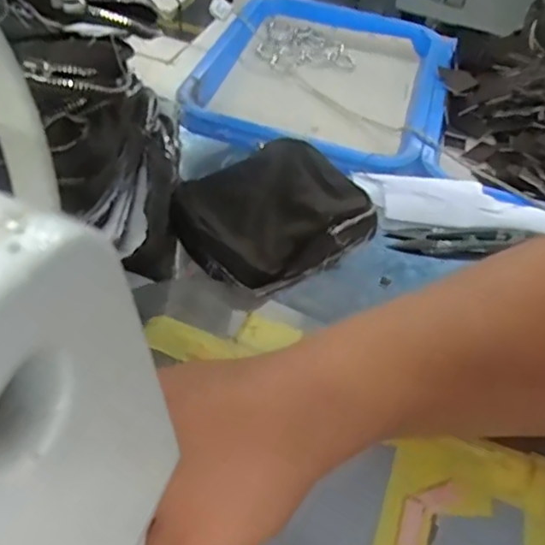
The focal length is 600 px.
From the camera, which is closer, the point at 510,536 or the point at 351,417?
the point at 351,417

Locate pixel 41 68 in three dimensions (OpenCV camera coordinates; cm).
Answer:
(-11.1, -9.8, 28.7)

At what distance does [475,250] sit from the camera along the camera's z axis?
0.449 metres

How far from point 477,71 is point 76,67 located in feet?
1.498

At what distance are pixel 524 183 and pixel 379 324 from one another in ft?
0.966

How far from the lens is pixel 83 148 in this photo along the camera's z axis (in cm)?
30.6

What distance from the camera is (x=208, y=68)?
56.3 cm

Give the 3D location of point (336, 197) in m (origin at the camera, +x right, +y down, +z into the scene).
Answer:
(0.049, -0.057, 0.459)

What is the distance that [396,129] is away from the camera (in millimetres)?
557

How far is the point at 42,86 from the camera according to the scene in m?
0.291

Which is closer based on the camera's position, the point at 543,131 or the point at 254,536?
the point at 254,536

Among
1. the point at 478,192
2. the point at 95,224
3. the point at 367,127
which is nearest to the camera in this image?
the point at 95,224

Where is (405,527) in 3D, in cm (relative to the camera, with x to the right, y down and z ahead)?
(6.7, 12.7, 30.7)

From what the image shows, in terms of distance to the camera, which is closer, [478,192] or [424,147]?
[478,192]

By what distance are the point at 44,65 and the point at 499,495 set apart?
1.052ft

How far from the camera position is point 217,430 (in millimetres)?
233

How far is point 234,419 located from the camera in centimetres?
23.3

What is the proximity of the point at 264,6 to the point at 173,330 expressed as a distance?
47.7cm

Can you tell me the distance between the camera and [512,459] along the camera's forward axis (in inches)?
13.27

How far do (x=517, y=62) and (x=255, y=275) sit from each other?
0.432 meters

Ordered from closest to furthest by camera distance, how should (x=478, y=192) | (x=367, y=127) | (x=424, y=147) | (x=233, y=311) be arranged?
(x=233, y=311) → (x=478, y=192) → (x=424, y=147) → (x=367, y=127)

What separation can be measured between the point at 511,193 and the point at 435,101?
151 millimetres

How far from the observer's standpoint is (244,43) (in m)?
0.633
